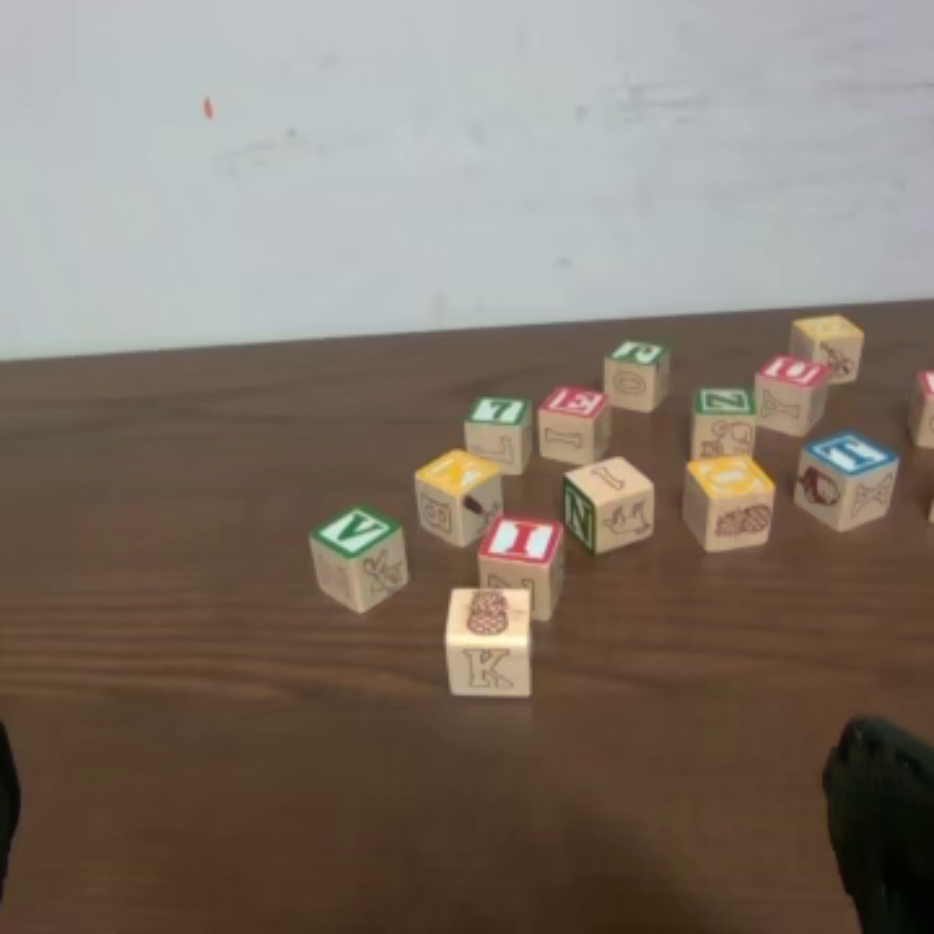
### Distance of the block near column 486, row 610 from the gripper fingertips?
22.1cm.

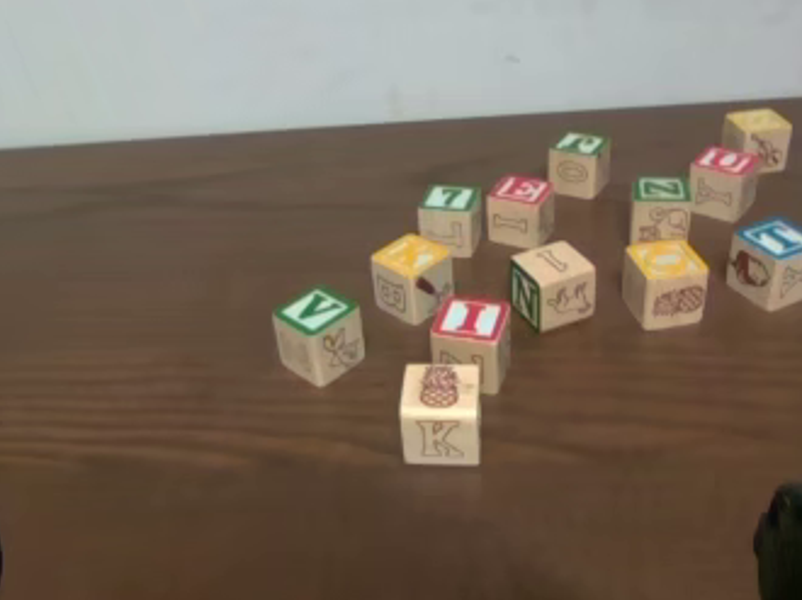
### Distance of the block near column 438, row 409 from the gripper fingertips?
21.1cm.

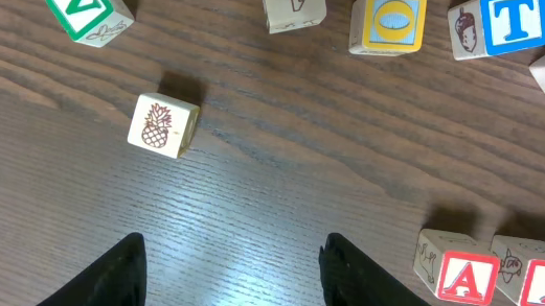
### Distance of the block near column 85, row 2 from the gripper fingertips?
15.8cm.

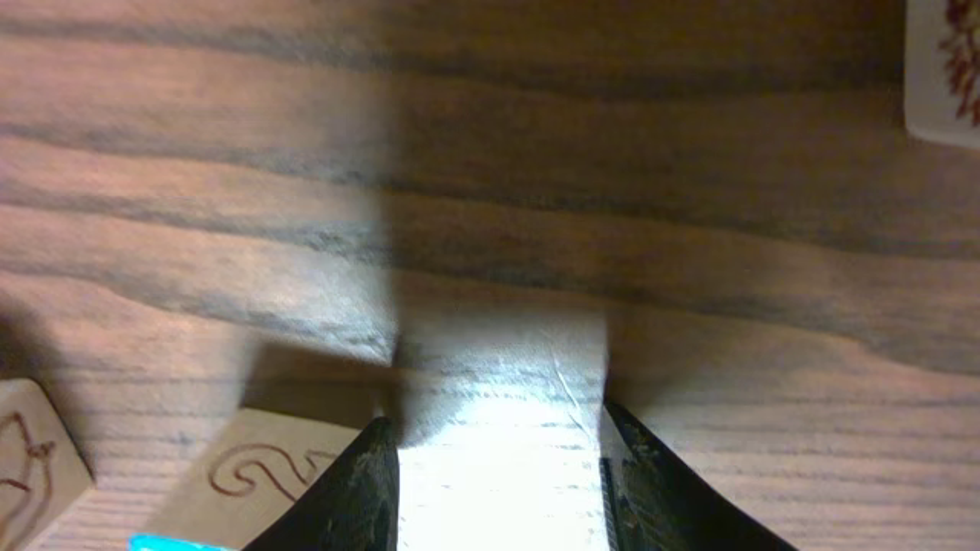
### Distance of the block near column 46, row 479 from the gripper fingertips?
8.9cm.

